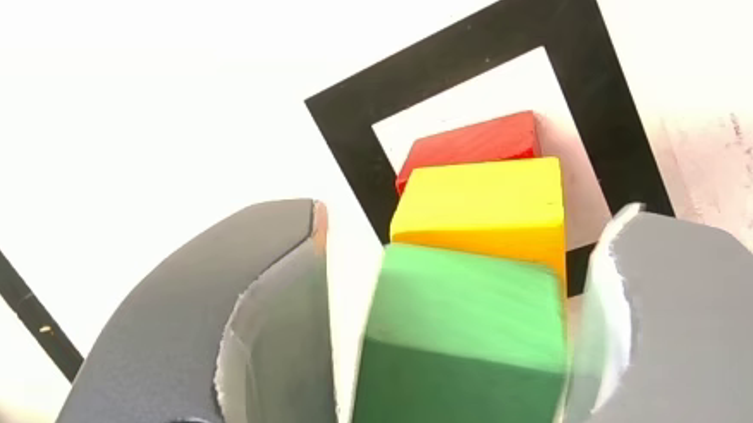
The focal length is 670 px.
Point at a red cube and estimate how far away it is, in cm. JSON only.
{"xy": [508, 138], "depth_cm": 20.1}
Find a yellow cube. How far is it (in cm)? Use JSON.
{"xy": [495, 208], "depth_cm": 15.9}
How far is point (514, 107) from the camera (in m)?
0.219
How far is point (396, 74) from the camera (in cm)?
22.4
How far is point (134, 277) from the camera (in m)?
0.300
